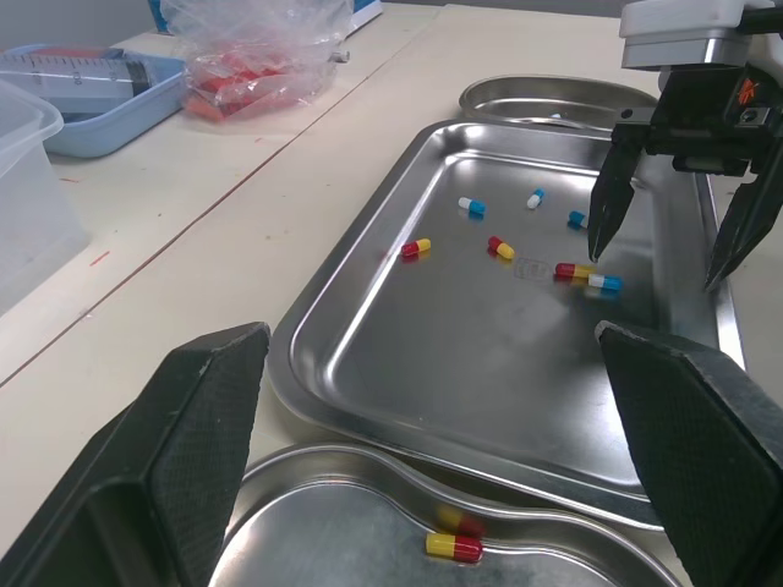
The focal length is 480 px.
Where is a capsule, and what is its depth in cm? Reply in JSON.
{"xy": [463, 549], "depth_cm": 17.5}
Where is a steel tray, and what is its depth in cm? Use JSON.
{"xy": [455, 357], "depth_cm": 24.5}
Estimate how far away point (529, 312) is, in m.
0.266
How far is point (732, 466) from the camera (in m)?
0.062
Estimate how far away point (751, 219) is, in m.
0.214
